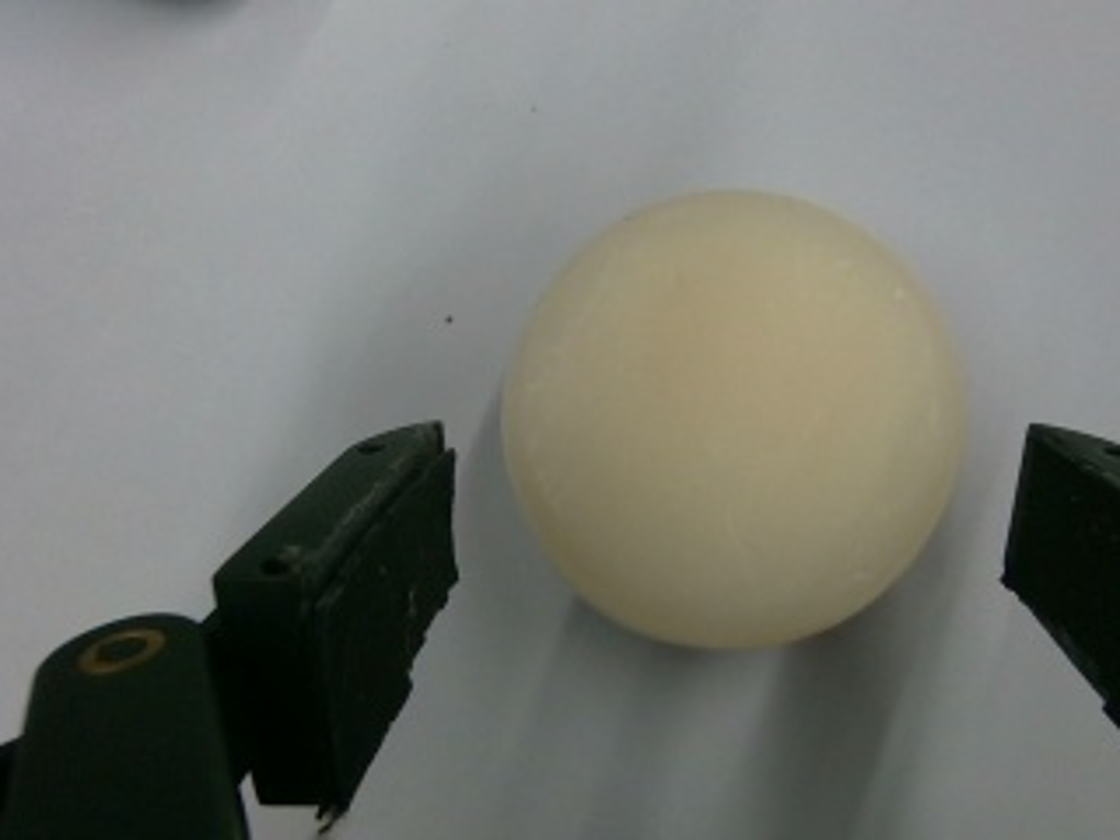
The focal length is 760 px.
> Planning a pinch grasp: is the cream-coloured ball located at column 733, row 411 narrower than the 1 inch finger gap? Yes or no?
No.
